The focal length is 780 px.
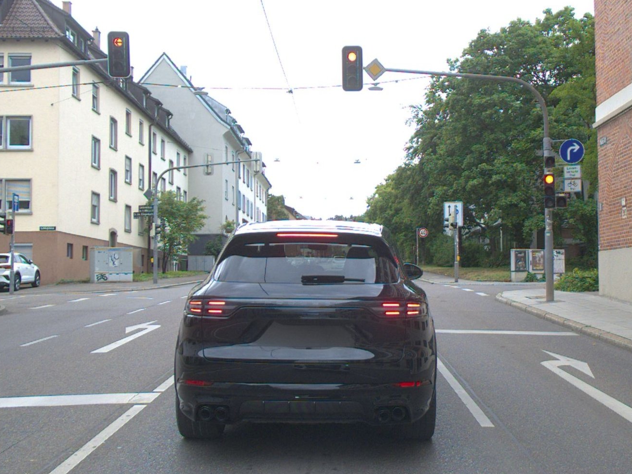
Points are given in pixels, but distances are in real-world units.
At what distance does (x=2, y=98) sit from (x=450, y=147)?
2327cm

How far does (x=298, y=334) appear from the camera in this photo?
5.33 meters

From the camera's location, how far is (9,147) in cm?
3802

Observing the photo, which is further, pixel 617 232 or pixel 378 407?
pixel 617 232

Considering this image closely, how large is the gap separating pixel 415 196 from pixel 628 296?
37881mm

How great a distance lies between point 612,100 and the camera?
18546mm

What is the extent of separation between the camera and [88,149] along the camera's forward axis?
1656 inches

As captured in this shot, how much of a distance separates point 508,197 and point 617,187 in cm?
2155

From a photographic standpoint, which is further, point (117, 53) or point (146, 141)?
point (146, 141)

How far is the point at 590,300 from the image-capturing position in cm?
1842

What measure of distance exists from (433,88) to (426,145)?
6027mm

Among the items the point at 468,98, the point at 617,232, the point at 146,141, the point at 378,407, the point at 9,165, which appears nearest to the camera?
the point at 378,407

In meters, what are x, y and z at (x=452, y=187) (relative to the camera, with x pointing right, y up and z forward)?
(7.74, 2.64, 43.60)

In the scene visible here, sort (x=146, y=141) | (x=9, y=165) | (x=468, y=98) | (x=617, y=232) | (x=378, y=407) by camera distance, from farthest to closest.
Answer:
(x=146, y=141) → (x=468, y=98) → (x=9, y=165) → (x=617, y=232) → (x=378, y=407)

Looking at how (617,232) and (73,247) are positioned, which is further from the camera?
(73,247)

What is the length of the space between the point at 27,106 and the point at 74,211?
5.32 metres

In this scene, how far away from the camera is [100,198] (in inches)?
1728

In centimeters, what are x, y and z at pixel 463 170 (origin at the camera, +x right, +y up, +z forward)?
(827, 358, 4334)

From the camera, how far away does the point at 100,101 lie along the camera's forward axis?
44199mm

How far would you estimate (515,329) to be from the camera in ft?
46.7

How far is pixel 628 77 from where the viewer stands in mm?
17535

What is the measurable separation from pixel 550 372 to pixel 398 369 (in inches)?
182

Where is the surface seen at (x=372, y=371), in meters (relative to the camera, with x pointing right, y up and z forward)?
(0.39, -0.87, 5.29)
